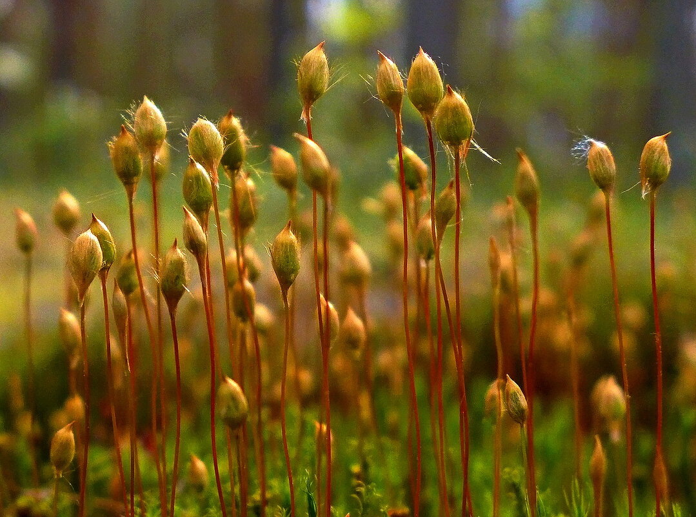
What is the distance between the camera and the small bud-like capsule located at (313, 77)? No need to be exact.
It's 66 mm away.
